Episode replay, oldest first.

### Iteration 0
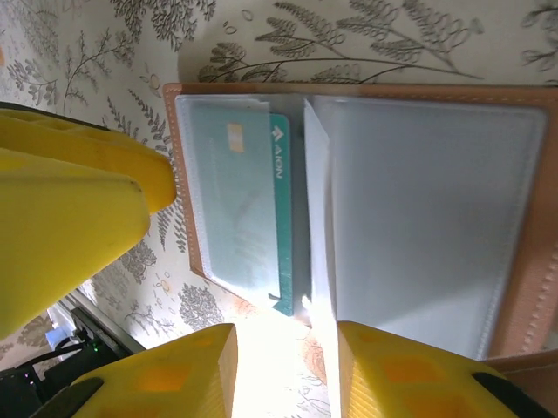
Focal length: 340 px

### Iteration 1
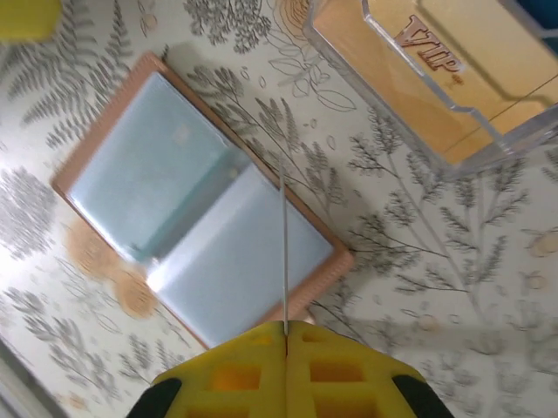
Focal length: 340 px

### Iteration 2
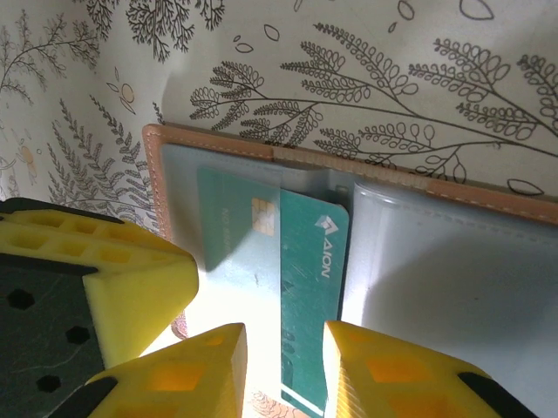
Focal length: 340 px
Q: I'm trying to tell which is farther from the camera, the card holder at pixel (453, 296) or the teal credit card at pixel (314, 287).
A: the teal credit card
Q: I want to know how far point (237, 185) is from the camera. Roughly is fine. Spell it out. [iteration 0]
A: fourteen centimetres
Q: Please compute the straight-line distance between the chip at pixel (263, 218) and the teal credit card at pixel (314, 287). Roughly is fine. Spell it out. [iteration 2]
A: three centimetres
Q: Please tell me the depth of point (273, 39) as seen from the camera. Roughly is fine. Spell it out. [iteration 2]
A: nine centimetres
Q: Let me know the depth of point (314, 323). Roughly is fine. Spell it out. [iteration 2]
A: eleven centimetres
